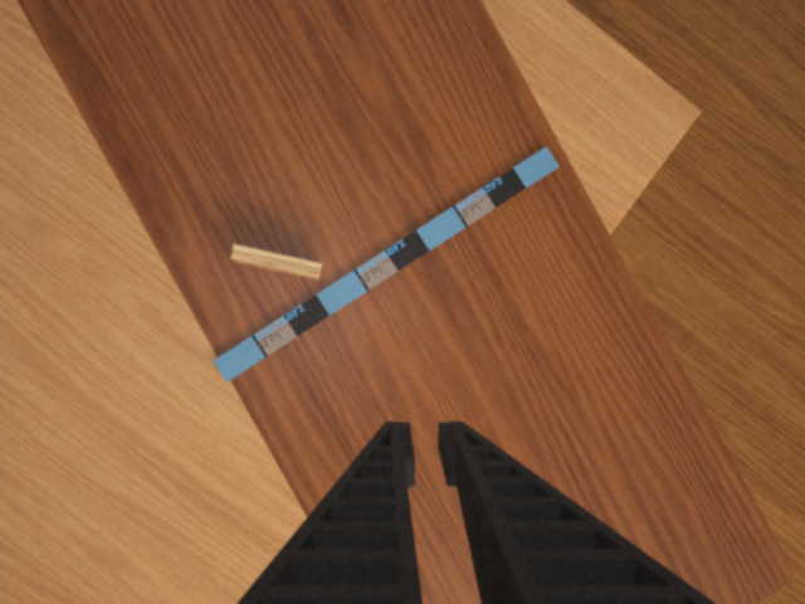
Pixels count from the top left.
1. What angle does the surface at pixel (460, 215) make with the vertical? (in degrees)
90°
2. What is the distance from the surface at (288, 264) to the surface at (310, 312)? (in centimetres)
4.2 centimeters
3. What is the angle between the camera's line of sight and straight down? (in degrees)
9°
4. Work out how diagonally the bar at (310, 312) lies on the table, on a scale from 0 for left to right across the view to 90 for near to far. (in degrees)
33°
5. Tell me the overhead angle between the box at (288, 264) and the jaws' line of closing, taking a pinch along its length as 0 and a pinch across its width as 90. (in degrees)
13°
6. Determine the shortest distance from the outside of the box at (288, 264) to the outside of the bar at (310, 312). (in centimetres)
0.7 centimeters
